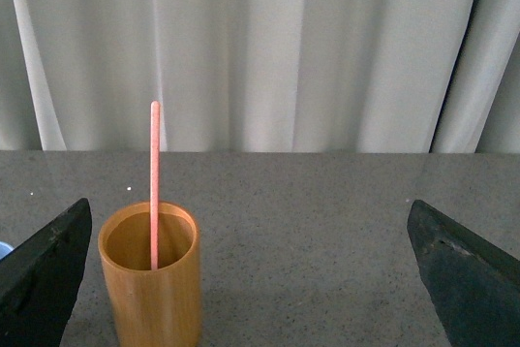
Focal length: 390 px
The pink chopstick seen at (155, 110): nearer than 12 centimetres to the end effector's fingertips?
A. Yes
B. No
B
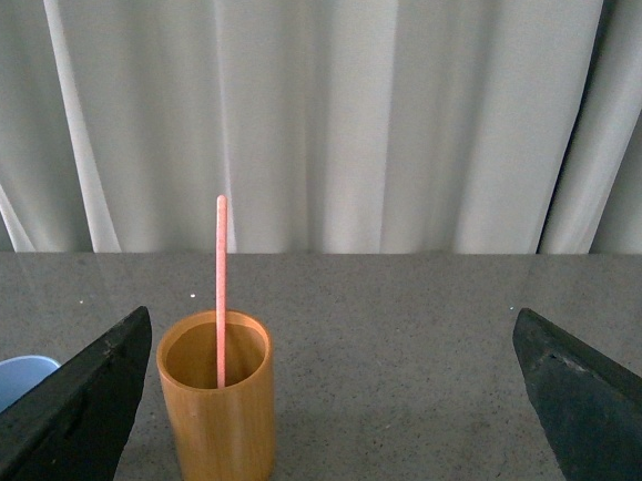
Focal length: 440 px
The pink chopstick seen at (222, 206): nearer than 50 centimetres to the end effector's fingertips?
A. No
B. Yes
B
